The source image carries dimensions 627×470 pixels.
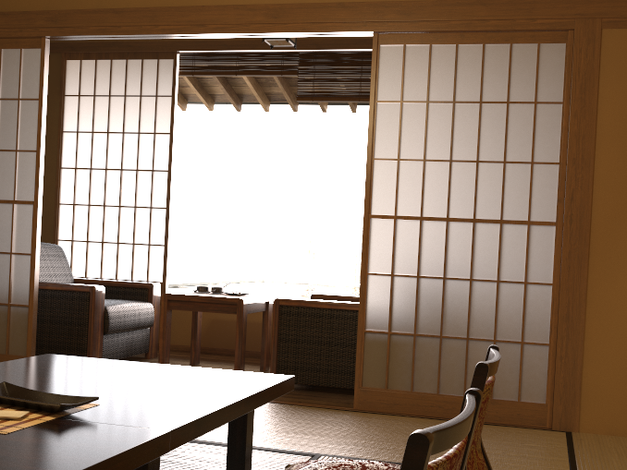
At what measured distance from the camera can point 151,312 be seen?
5.63 m

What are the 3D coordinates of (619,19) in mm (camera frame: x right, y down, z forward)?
(1449, -1020, 3872)

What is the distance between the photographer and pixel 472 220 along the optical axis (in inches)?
160

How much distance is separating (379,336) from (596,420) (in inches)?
119

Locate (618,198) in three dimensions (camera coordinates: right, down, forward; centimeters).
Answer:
(145, -17, 385)

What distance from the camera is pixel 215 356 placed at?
19.6ft

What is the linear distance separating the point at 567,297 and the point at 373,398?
3.59 ft

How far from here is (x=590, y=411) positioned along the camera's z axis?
3.85 m

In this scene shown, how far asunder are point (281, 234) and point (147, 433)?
417 inches

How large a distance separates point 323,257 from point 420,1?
8.32 meters

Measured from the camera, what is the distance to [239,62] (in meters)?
6.30

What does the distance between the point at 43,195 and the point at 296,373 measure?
3.08 metres

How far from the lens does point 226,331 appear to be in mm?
6169

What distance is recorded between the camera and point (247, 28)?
14.4 ft

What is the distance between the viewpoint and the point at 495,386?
261 inches

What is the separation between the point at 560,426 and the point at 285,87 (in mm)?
4523

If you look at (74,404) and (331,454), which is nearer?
(74,404)

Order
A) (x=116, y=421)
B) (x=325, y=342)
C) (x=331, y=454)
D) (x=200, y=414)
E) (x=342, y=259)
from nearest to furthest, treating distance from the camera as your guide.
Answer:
(x=116, y=421), (x=200, y=414), (x=331, y=454), (x=325, y=342), (x=342, y=259)

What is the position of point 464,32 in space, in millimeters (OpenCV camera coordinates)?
(756, -1010, 4108)

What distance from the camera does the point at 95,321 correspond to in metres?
5.01

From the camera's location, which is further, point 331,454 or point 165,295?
point 165,295

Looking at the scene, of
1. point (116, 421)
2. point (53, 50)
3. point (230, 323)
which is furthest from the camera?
point (53, 50)

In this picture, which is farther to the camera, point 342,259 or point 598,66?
point 342,259
